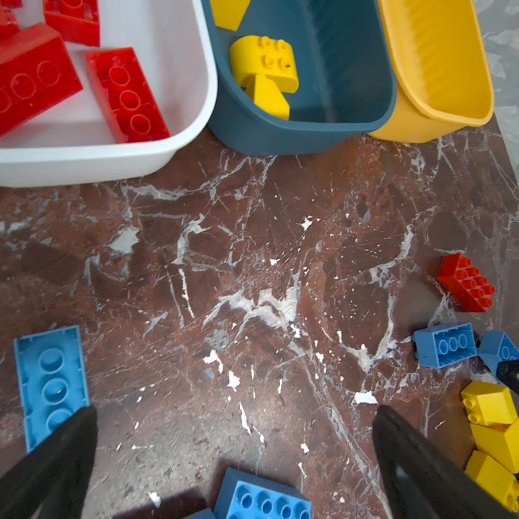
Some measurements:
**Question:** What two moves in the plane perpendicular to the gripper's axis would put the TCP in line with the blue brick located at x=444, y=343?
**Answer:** Shift 21.1 centimetres right and 11.2 centimetres down.

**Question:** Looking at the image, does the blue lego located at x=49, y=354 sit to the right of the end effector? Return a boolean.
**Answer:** false

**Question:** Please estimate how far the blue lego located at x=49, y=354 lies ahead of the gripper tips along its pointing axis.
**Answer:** 6.6 centimetres ahead.

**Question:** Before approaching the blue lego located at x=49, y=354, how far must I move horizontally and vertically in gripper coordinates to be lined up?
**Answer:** It's 10.4 centimetres left and 3.3 centimetres down in the gripper's frame.

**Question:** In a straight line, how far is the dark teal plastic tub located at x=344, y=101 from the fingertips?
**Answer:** Close to 28.7 centimetres.

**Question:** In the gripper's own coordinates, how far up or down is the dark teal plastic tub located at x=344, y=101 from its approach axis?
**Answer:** Shift 8.8 centimetres up.

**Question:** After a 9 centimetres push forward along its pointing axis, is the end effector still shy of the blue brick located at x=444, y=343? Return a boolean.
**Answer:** true

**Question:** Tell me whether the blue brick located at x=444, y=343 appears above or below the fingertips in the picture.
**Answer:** The blue brick located at x=444, y=343 appears above the fingertips in the picture.

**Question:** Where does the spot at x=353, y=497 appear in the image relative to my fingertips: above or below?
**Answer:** In the image, the spot at x=353, y=497 is below the fingertips.

